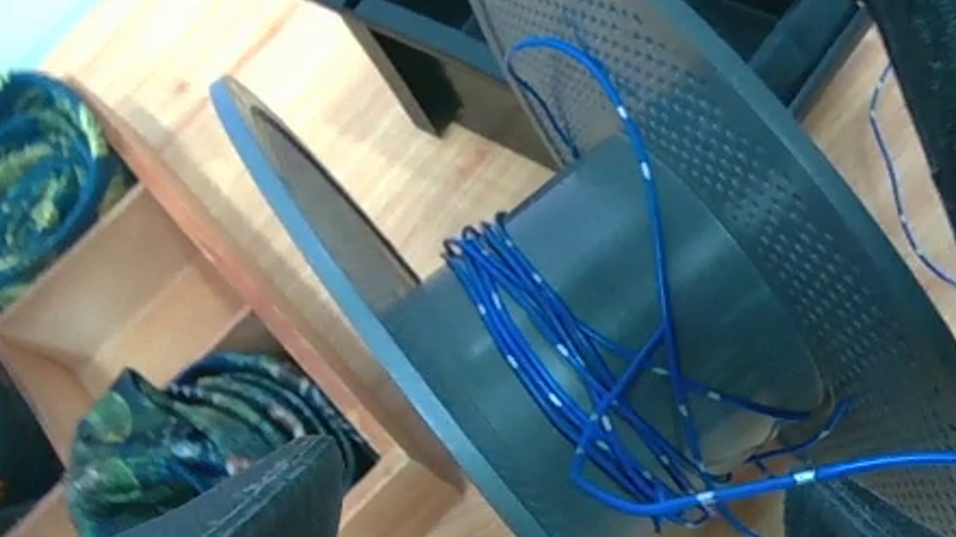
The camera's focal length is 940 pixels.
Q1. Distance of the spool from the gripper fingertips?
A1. 5.9 cm

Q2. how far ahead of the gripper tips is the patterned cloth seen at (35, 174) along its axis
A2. 23.3 cm

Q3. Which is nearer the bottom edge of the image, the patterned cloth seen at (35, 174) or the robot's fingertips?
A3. the robot's fingertips

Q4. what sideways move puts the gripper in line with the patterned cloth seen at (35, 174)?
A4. 23.4 cm left

